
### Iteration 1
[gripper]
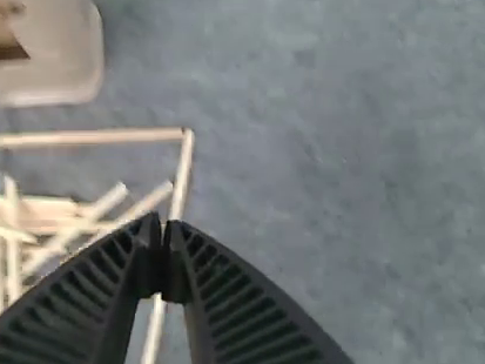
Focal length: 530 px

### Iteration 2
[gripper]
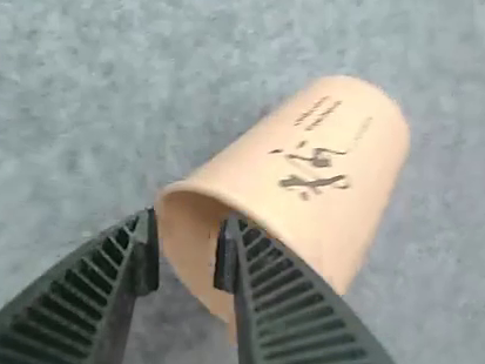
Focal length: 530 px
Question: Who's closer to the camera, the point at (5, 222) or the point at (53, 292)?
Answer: the point at (53, 292)

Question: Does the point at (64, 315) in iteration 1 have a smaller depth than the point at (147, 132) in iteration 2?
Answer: yes

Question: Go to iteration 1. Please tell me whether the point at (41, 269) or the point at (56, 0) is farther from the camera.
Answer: the point at (41, 269)

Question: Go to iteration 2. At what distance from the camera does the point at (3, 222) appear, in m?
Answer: 0.184m

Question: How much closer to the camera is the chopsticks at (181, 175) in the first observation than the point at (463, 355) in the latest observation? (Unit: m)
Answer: 0.049m

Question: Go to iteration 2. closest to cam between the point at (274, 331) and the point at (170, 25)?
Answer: the point at (274, 331)

